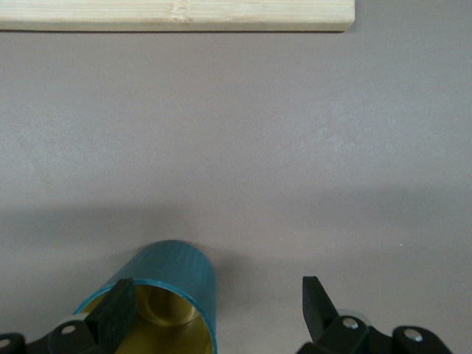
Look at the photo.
which way to nudge the arm for the cutting board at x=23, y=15, left or right Answer: Left
Report the distance the cutting board lies ahead of the fingertips along the gripper's heading. Answer in cm. Roughly is fine. Answer: 7 cm
